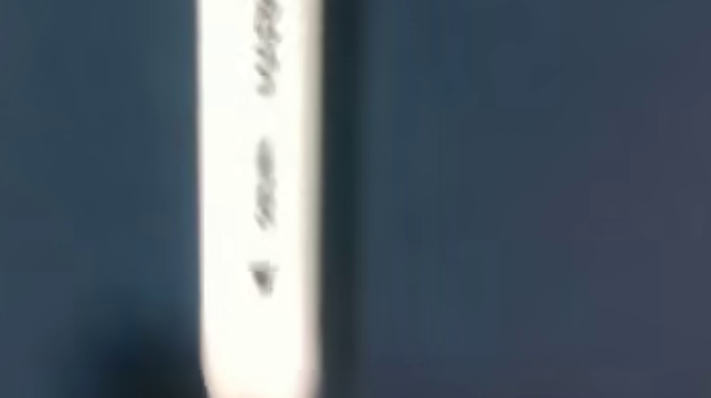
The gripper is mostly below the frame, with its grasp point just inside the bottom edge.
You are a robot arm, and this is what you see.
Vertical TCP aim correction toward the pen at <262, 58> (wrist cam): up
TCP correction for the notebook at <554, 33>: 5.0 centimeters to the right and 1.0 centimeters up
the notebook at <554, 33> approach depth from fingertips: 6.9 centimeters
